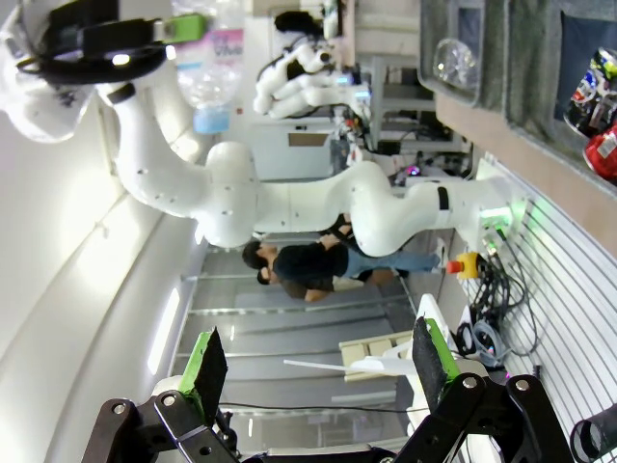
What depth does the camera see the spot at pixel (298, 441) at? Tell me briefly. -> Relative to the camera, the spot at pixel (298, 441) sits at a depth of 3.032 metres.
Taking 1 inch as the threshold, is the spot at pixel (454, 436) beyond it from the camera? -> Yes
